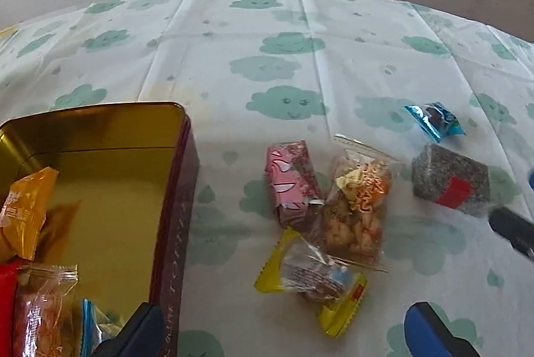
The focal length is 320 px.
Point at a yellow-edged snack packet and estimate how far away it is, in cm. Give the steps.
Pixel: (298, 267)
Endpoints: (269, 257), (356, 310)
Apparent span = sqrt((356 - 269)^2 + (310 - 257)^2) = 102 px
Actual span: about 5.9 cm
Distance = focal length * actual span / apparent span = 320 * 5.9 / 102 = 18.5 cm
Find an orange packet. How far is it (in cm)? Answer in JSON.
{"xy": [22, 217], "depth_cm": 16.2}
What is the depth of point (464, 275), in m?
0.200
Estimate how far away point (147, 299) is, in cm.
17.9
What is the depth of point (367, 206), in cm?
19.5
